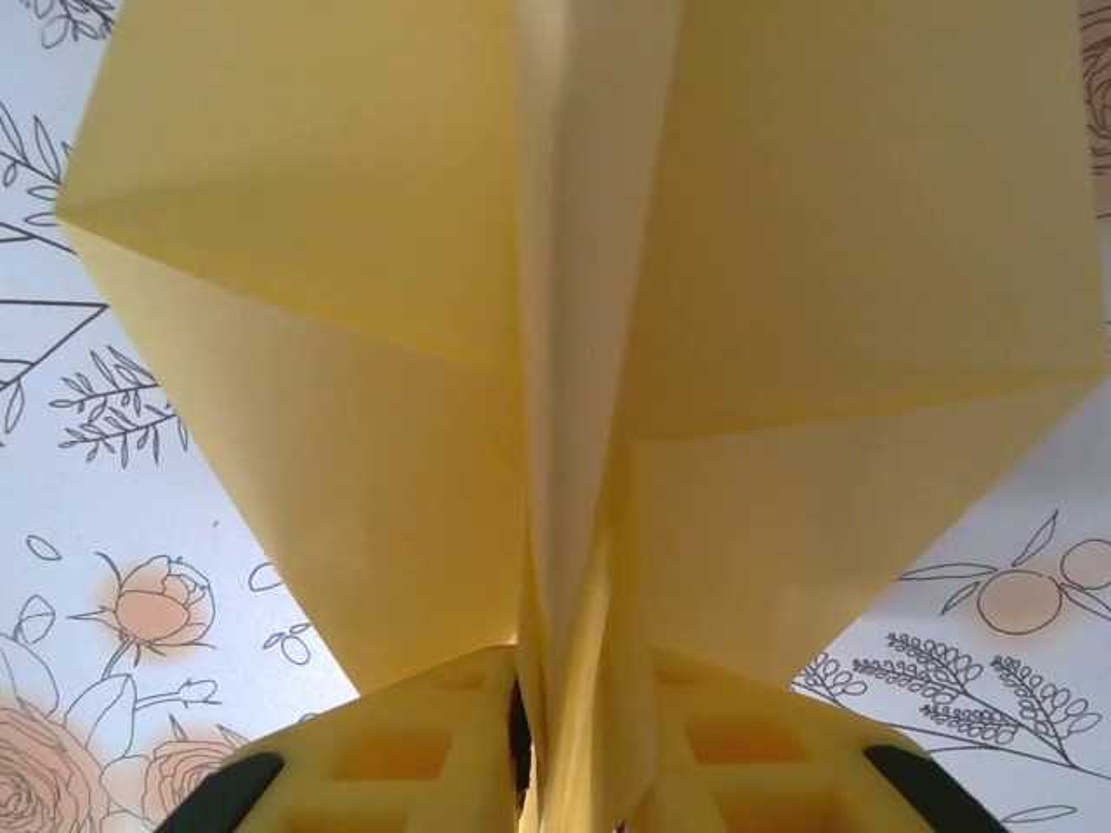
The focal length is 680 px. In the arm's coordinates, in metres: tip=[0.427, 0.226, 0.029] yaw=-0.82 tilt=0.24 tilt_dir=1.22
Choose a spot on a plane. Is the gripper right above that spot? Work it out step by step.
Plane: at (573, 313)
Going straight down, the gripper lands at: (569, 674)
Error right in the picture ≈ 0.001 m
Error up in the picture ≈ 0.050 m
Picture right, in the arm's axes = (cos(yaw), sin(yaw)) = (cos(-0.82), sin(-0.82)) = (0.682, -0.731)
Picture up, in the arm's axes = (-sin(yaw), cos(yaw)) = (0.731, 0.682)
Move = error right × picture right + error up × picture up = 0.001 × (0.682, -0.731) + 0.050 × (0.731, 0.682) = (0.037, 0.033) m
New position = tip + move = (0.427, 0.226) + (0.037, 0.033) = (0.464, 0.259) m
Length of the move = √(0.037² + 0.033²) = 0.050 m
Lined up (within 0.02 m)? 0.050 ≥ 0.02, so no
